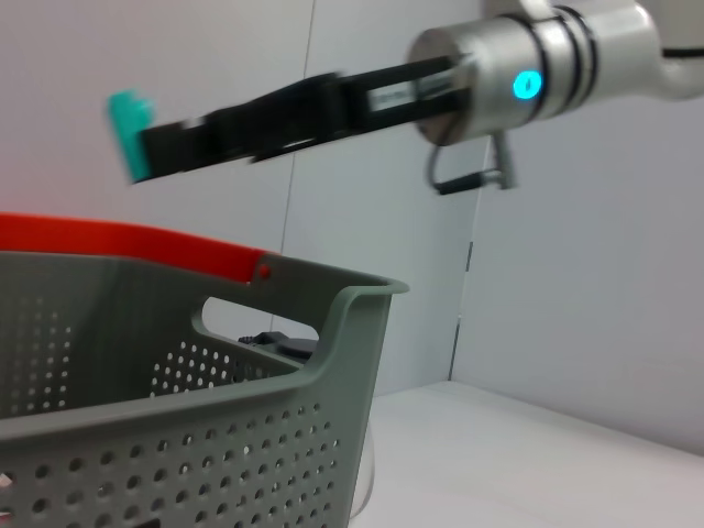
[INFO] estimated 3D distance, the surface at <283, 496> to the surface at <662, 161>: 73.6 cm
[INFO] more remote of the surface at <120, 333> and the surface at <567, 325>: The surface at <567, 325>
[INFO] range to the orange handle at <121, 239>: 47.3 cm
